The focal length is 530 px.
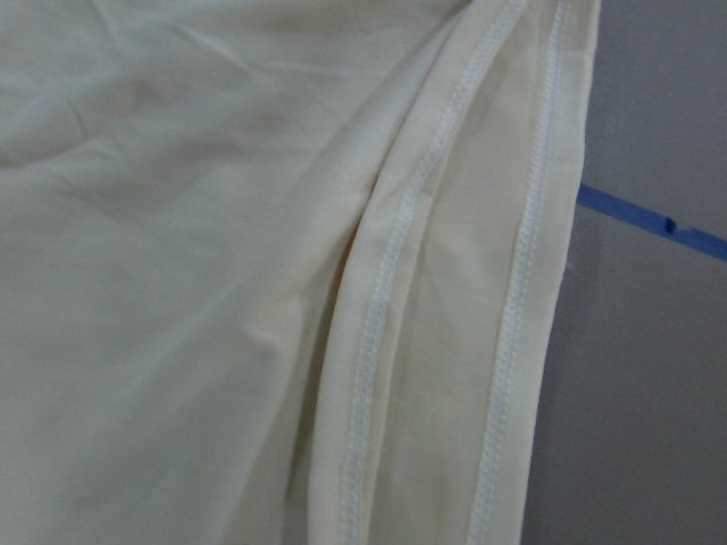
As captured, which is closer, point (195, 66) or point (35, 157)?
point (35, 157)

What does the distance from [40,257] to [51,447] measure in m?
0.064

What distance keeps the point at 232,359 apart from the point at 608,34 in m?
0.235

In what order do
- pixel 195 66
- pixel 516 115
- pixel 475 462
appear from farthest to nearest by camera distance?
pixel 516 115 → pixel 195 66 → pixel 475 462

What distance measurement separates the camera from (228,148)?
200 mm

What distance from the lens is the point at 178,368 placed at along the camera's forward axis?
18.1 cm

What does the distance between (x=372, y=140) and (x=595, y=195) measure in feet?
0.342

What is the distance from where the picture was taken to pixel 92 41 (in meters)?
0.216

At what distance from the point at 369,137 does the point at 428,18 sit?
7.4 cm

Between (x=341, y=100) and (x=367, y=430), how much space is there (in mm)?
134

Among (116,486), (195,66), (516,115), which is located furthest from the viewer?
(516,115)

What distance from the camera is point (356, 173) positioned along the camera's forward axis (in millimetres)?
211

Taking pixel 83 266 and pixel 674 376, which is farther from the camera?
pixel 674 376

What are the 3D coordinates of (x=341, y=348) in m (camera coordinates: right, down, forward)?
(-0.008, 0.028, 0.188)

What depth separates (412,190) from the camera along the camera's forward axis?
0.703ft

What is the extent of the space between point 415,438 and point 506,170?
116mm

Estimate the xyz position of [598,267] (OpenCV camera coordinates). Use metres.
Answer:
(0.100, -0.001, 0.226)

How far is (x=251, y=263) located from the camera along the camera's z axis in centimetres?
19.3

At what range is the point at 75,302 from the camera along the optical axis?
18.0cm

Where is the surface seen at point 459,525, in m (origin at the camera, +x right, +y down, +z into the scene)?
(0.034, 0.090, 0.186)

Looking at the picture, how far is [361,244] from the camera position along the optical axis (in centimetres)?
20.2

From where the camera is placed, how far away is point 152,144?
19.4cm

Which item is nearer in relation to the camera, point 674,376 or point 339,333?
point 339,333
